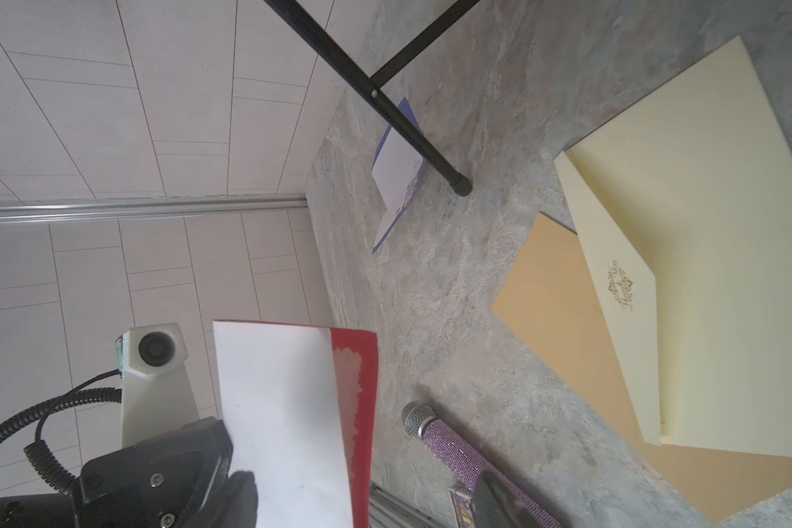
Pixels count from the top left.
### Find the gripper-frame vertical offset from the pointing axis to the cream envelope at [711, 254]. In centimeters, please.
2 centimeters up

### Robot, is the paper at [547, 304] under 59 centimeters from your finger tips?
yes

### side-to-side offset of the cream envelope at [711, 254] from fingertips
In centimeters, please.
22 centimeters to the right

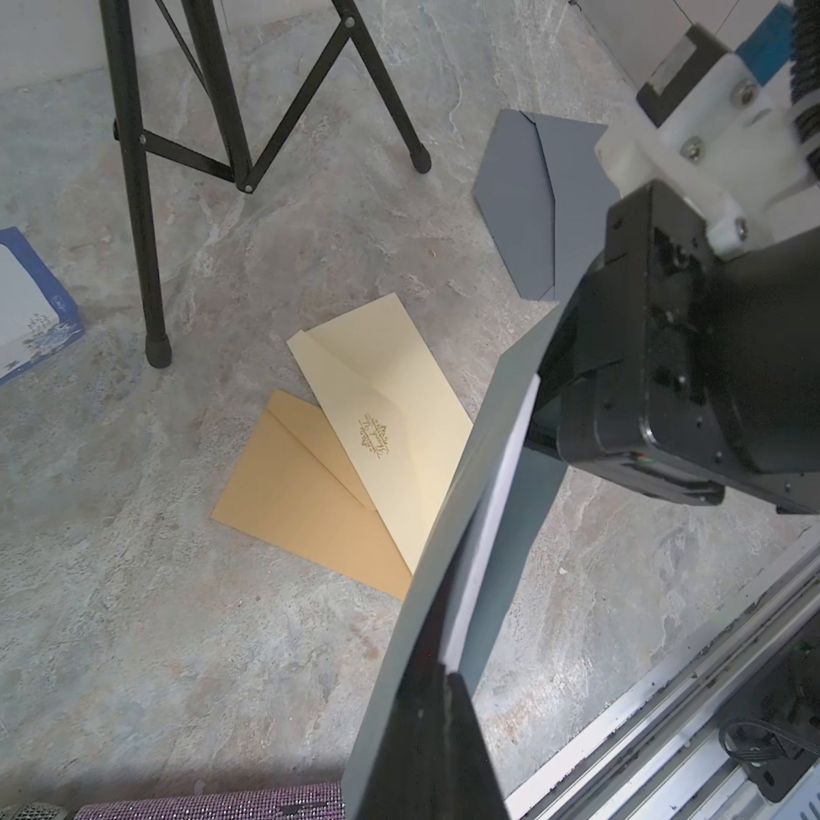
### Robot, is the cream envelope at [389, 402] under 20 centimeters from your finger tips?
no

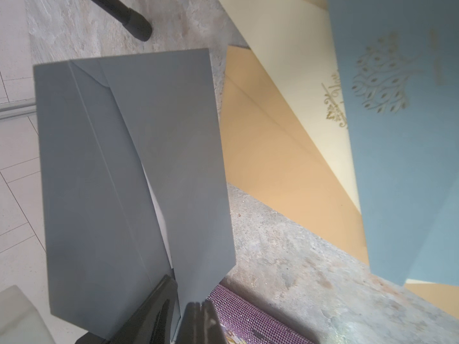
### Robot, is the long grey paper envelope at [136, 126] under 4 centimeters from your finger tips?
no

